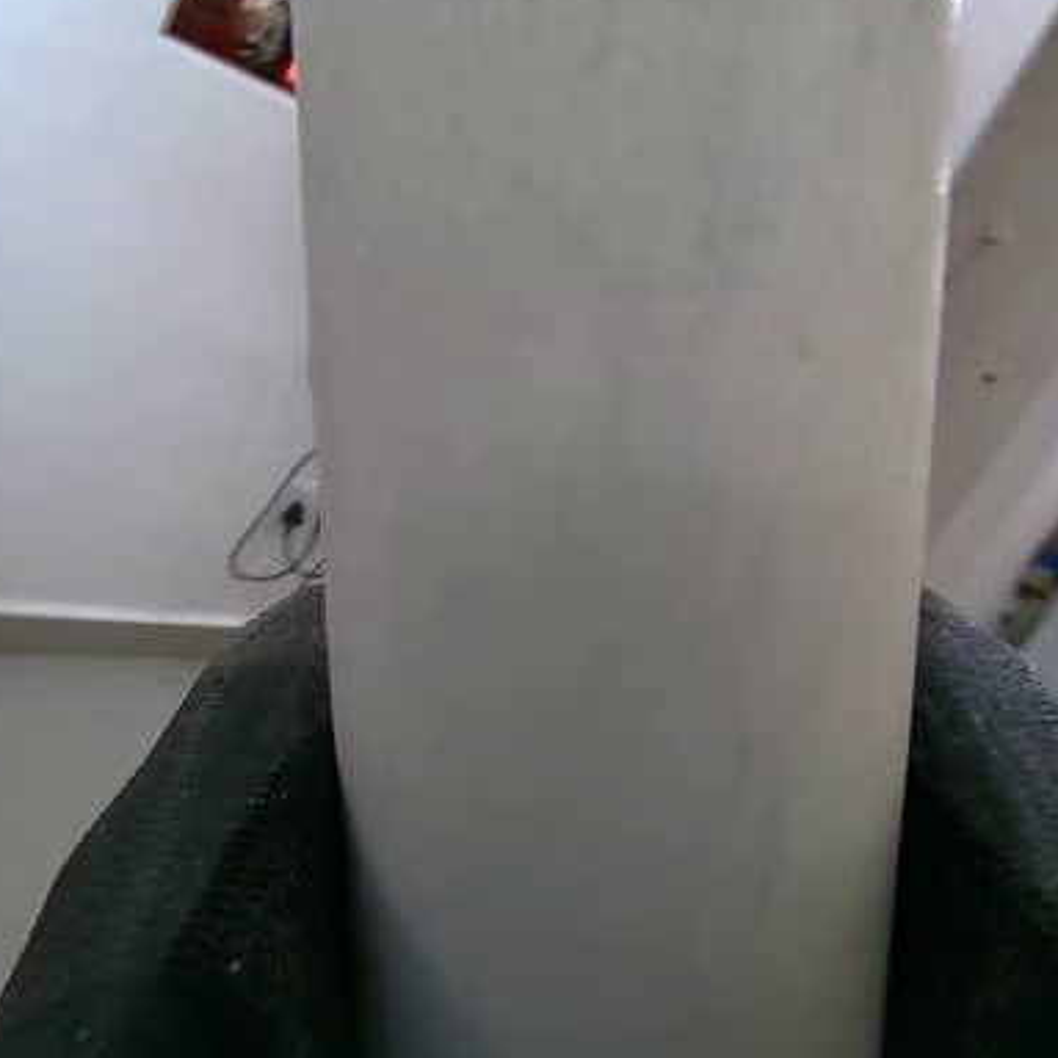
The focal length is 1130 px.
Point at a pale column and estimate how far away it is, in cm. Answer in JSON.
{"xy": [620, 103], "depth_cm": 5.4}
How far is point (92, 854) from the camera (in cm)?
6.4
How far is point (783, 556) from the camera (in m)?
0.058
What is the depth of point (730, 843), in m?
0.061
